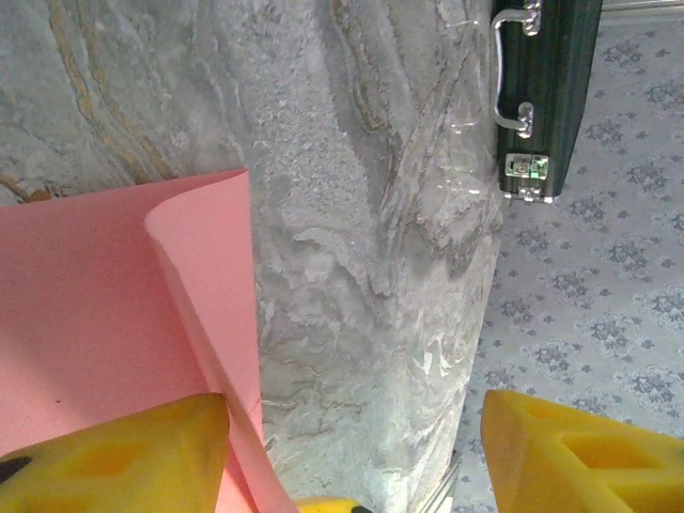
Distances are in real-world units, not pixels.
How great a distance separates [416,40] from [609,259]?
20.32 inches

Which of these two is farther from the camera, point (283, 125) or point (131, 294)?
point (283, 125)

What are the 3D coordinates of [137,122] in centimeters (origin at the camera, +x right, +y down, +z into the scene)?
(-5.7, -3.7, 11.3)

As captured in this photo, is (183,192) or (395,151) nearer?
(183,192)

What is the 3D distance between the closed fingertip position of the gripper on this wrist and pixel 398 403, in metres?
0.276

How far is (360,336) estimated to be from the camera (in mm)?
262

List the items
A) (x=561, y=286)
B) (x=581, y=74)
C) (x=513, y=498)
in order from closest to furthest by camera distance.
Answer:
1. (x=513, y=498)
2. (x=581, y=74)
3. (x=561, y=286)

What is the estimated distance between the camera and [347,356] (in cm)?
25.3

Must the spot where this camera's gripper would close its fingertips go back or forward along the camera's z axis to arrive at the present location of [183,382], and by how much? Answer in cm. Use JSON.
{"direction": "forward", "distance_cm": 4.5}

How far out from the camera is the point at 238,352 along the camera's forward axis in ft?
0.547

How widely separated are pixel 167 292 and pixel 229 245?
0.029 metres

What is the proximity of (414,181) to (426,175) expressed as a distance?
2.2cm

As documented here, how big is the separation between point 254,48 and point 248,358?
0.118 meters

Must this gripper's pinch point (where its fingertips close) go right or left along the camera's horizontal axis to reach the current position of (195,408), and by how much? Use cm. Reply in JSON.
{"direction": "left", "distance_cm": 3.1}

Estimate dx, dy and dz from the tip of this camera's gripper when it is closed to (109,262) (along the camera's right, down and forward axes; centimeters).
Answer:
(-6.5, -3.4, 1.8)

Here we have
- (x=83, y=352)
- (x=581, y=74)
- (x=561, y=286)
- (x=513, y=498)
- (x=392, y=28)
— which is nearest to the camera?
(x=513, y=498)

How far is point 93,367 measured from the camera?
11.3cm

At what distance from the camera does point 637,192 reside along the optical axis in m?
0.594

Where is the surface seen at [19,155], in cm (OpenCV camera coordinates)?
(-7.3, -2.3, 9.2)

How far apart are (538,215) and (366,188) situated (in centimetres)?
51.6

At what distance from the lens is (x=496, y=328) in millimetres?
678

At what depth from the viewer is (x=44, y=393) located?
104mm

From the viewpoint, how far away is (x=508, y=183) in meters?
0.457

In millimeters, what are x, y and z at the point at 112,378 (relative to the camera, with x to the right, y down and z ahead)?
(-66, 34, 118)

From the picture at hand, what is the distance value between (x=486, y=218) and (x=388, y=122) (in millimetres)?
291

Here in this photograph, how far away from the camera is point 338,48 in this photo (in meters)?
0.182

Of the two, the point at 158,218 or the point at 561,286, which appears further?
the point at 561,286
